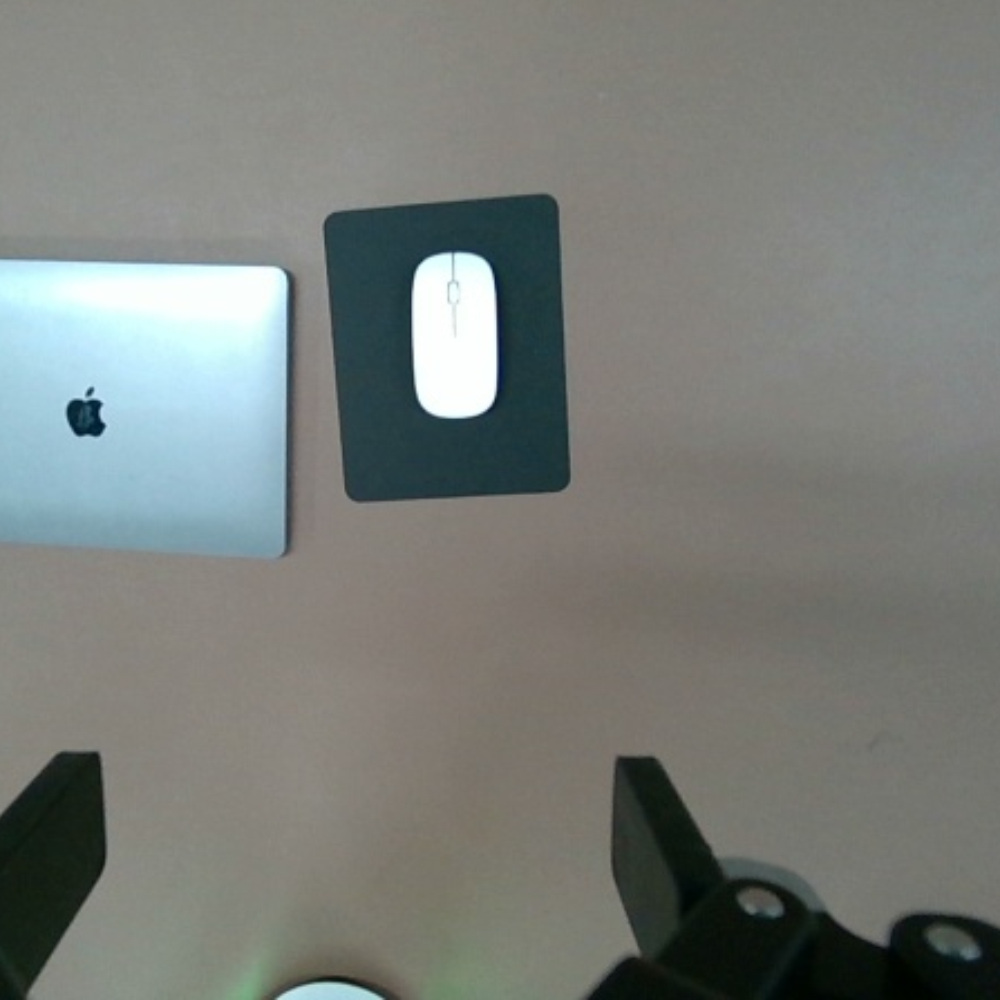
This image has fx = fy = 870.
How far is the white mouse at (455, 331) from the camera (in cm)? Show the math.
Actual span: about 11.5 cm
Endpoints: (455, 251), (455, 417)
Apparent span = 417 - 251 = 166 px
Depth = focal length * actual span / apparent span = 870 * 11.5 / 166 = 60.3 cm
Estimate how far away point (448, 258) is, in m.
0.600
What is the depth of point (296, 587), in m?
0.659
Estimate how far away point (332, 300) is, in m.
0.621
